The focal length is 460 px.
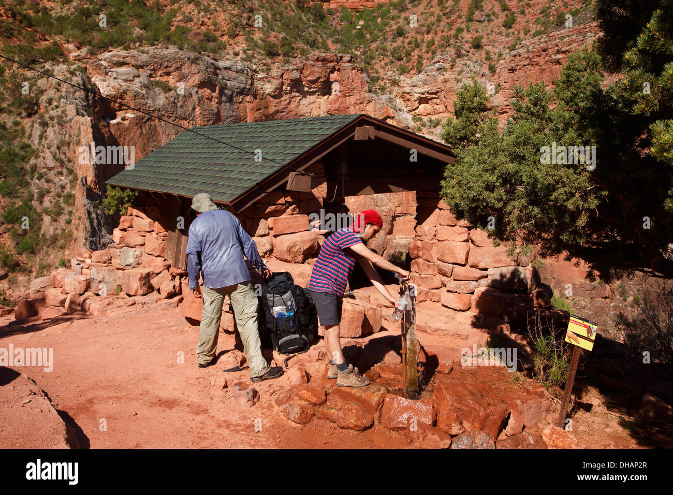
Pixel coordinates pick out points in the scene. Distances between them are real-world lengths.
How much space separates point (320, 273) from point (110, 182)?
8138mm

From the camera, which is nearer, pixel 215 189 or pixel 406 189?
pixel 215 189

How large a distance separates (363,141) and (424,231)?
79.6 inches

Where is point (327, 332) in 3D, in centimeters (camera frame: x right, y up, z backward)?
(-9, -86, -473)

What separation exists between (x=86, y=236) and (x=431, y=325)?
52.9ft

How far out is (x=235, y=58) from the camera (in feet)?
98.8

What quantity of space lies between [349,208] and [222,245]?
20.4 feet

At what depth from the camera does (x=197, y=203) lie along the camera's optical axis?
5562 millimetres

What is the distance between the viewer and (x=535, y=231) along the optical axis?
220 inches

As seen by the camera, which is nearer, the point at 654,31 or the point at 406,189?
the point at 654,31

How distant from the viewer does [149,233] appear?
10.4m

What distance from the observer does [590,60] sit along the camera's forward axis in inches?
210

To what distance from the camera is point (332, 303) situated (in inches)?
182

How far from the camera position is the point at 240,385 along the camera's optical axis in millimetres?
4980

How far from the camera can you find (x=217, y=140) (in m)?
9.80

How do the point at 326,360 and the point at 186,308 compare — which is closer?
the point at 326,360

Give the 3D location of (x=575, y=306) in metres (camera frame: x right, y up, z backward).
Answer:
(11.07, -2.72, -21.45)

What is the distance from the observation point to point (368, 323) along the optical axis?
20.5 feet

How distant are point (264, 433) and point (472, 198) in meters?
3.53

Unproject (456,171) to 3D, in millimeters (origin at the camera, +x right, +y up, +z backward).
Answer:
(1591, 1010, -6137)

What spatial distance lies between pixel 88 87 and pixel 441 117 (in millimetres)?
22536
